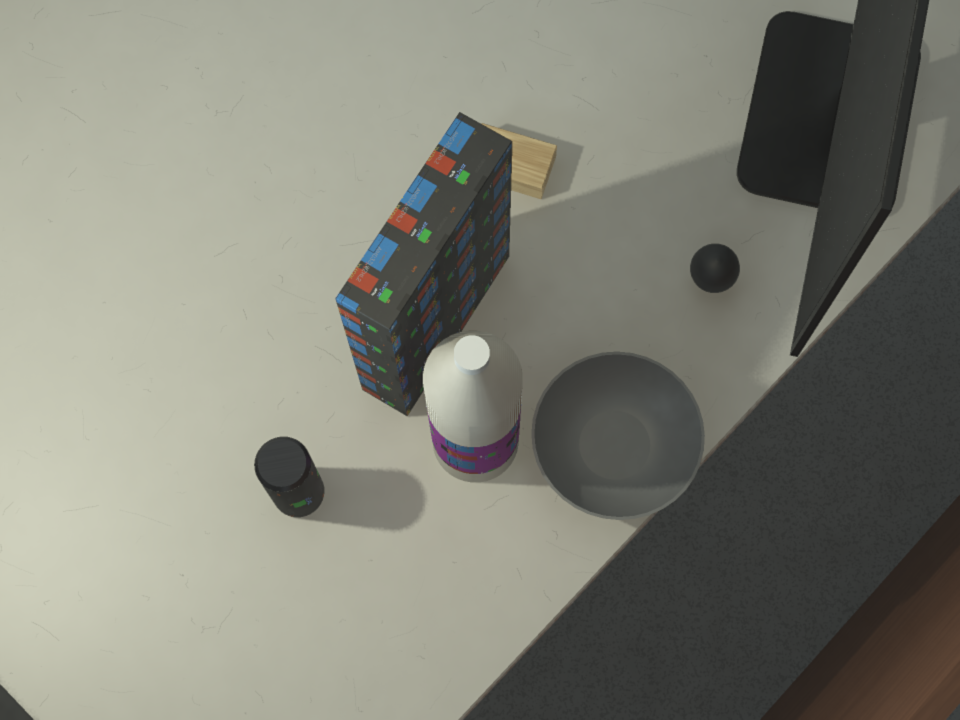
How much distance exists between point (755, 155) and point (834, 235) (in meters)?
0.312

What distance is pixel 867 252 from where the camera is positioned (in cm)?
168.6

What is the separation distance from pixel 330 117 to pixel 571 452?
45.2 cm

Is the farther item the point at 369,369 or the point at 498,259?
the point at 498,259

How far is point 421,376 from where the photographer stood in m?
1.594

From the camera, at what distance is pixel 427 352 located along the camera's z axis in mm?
1557

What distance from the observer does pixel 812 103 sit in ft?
5.655

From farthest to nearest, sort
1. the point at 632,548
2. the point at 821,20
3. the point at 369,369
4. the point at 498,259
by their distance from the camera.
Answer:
the point at 632,548
the point at 821,20
the point at 498,259
the point at 369,369

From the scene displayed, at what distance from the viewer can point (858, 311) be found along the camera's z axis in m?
2.464

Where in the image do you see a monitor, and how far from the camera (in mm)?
(858, 139), 1400 mm

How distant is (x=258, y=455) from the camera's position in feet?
4.896

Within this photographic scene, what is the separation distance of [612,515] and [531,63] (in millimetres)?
517

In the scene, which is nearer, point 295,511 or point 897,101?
point 897,101

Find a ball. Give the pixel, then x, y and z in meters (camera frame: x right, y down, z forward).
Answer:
(715, 268), at (0.240, -0.093, 1.629)

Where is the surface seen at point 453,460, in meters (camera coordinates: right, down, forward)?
(-0.026, 0.097, 1.545)

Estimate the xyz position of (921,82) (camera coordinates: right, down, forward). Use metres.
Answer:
(0.480, -0.302, 1.741)

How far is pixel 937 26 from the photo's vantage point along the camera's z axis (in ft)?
5.773

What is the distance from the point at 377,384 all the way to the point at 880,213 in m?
0.571

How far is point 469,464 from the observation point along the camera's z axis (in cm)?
154.0
